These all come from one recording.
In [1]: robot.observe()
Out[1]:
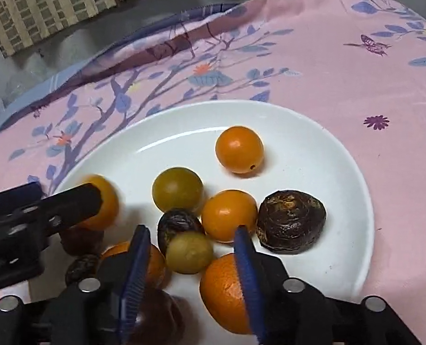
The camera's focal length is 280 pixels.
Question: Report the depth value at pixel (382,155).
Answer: 207 millimetres

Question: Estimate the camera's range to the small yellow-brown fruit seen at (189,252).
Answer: 161 millimetres

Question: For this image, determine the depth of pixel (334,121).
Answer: 254 millimetres

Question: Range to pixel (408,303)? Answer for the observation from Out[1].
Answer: 126 millimetres

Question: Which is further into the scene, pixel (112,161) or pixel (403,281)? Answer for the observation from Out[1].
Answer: pixel (112,161)

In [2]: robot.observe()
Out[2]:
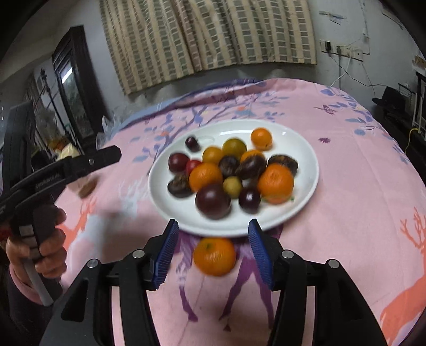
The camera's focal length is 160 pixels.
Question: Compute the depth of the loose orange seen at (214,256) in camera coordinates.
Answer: 142 millimetres

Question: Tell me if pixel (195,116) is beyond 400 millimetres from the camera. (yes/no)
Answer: yes

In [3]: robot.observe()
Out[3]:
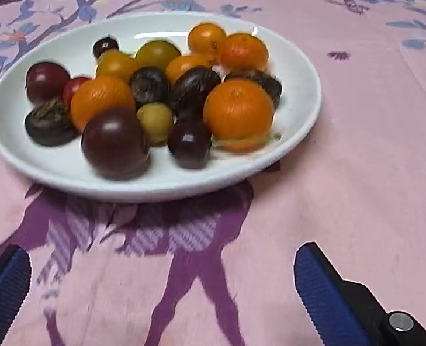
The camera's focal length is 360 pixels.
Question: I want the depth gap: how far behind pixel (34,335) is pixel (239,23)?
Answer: 185 millimetres

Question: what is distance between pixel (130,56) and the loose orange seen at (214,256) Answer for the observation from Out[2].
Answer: 1335 millimetres

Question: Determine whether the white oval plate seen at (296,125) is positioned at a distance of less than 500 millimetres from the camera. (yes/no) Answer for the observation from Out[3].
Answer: yes

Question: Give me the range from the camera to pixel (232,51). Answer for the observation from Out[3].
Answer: 277 millimetres

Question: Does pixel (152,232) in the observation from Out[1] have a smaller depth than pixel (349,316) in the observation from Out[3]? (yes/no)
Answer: no

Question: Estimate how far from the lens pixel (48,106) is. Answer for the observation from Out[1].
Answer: 475 millimetres

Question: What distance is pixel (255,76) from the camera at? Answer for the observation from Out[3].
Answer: 259 millimetres

